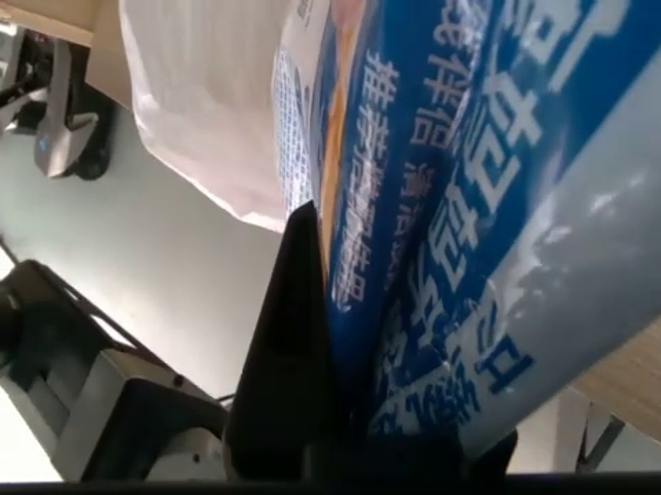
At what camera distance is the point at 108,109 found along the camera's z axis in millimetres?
1611

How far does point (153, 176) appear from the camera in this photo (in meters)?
1.615

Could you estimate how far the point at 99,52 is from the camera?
0.583 m

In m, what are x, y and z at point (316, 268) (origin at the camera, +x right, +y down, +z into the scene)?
(-0.003, 0.004, 0.090)

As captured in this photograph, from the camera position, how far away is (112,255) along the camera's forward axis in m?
1.785

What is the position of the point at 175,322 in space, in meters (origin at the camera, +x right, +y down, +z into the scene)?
(-0.558, 0.271, 1.595)

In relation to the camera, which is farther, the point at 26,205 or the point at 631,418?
the point at 26,205

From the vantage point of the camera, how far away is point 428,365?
67 mm

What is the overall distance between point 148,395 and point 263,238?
976mm

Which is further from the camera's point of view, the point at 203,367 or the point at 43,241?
the point at 43,241

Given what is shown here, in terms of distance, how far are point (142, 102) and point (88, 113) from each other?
149.5 centimetres

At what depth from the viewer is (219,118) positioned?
34.8 cm

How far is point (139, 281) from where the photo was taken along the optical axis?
169.1 cm

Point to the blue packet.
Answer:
(478, 235)

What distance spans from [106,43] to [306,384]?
25.49 inches

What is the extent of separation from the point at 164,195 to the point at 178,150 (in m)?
1.363

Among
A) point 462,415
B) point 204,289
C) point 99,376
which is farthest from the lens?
point 204,289

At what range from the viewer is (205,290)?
1.500 meters
